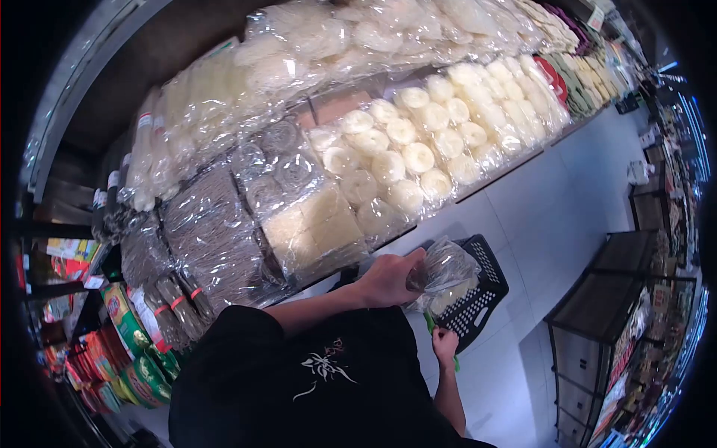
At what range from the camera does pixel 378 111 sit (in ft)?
2.082

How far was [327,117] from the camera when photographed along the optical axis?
2.344ft

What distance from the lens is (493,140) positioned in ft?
1.985

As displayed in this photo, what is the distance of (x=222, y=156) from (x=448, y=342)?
838mm

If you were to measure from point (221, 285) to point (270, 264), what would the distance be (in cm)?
15.9

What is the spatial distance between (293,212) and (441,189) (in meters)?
0.413

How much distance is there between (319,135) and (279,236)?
0.311 meters

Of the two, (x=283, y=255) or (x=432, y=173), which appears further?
(x=432, y=173)

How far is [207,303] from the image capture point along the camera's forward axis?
0.543m

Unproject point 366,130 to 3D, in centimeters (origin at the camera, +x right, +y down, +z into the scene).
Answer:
(-0.2, -29.6, 62.8)

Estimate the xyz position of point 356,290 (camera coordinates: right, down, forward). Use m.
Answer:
(-0.017, 0.093, 0.357)

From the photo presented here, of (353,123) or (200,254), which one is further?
(353,123)

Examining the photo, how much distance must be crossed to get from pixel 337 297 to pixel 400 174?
0.397 meters

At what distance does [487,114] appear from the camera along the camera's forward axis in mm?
603

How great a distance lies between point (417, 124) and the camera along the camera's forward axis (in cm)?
63.2

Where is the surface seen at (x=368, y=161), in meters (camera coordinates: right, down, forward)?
(0.004, -0.194, 0.614)

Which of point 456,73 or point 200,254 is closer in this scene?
point 200,254

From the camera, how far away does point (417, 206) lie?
627 mm

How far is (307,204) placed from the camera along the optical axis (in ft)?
1.901

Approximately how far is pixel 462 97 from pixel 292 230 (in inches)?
26.73

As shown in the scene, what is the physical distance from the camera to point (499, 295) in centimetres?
103.8
